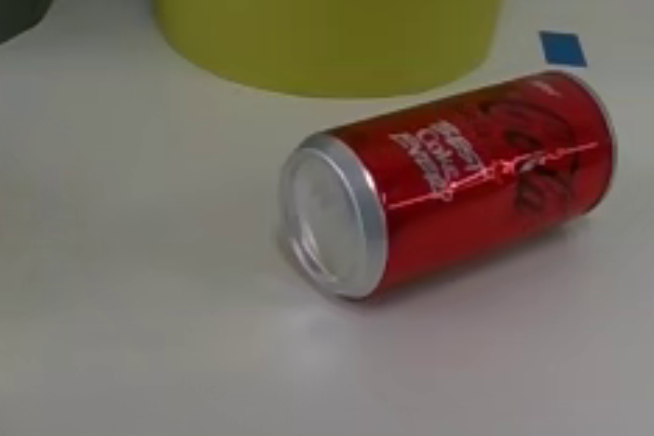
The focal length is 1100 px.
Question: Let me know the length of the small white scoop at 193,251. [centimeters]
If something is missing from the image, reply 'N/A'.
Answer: N/A

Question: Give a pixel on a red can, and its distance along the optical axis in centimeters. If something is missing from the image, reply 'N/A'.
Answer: 454,180, 33.3 cm

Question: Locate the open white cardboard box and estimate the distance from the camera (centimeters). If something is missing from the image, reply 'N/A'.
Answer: N/A

